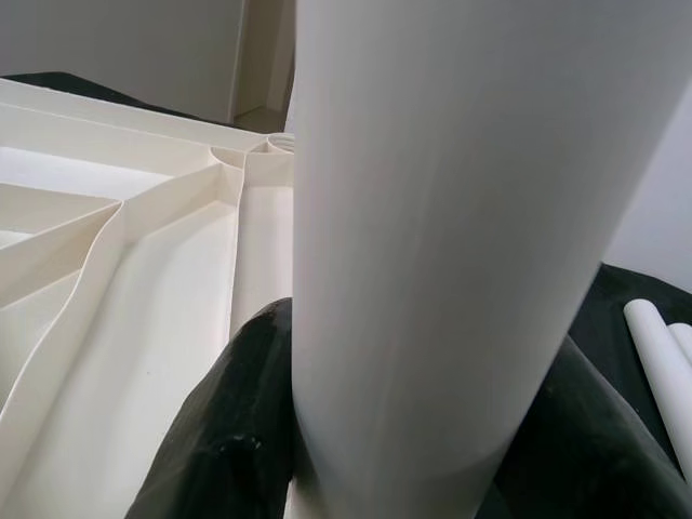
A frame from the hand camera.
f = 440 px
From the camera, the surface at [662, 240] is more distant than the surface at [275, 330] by 348 mm.
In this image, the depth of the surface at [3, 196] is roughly 205 mm.
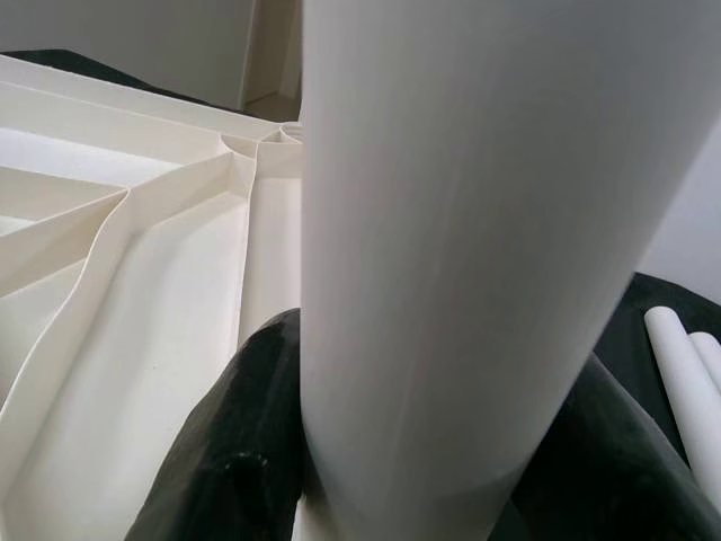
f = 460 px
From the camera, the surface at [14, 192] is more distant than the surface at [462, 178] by 171 mm.
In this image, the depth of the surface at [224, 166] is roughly 283 mm.
